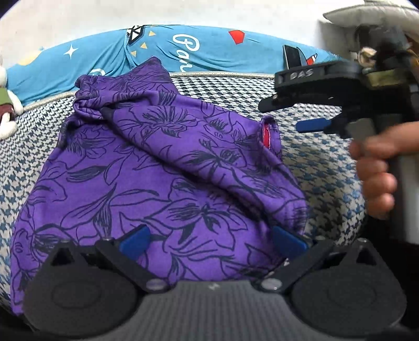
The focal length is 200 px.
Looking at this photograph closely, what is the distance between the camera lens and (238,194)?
0.160 m

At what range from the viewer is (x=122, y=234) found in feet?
0.472

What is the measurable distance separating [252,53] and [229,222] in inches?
24.37

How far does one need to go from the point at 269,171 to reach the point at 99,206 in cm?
16.6

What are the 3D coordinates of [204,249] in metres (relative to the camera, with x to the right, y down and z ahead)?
(-0.007, 0.054, 0.148)

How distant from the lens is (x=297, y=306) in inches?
1.74

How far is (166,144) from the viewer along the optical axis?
7.87 inches

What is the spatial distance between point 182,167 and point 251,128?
0.146m

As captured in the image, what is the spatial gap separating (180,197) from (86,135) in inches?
7.86

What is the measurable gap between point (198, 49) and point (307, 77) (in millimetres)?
503

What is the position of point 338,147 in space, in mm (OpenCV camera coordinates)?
(217, -58, 286)

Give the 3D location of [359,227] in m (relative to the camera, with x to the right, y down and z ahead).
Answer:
(0.176, 0.055, 0.183)

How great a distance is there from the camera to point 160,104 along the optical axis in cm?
26.6

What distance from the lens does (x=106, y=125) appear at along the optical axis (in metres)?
0.277

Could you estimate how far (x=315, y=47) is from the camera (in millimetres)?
675

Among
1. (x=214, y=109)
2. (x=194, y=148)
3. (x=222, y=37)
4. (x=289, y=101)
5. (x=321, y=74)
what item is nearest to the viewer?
(x=321, y=74)

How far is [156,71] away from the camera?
32.9cm

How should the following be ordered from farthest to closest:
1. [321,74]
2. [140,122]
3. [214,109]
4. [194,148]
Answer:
1. [214,109]
2. [140,122]
3. [194,148]
4. [321,74]

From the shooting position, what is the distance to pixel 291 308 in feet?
0.150

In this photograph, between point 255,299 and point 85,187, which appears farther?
point 85,187

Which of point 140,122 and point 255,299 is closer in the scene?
point 255,299
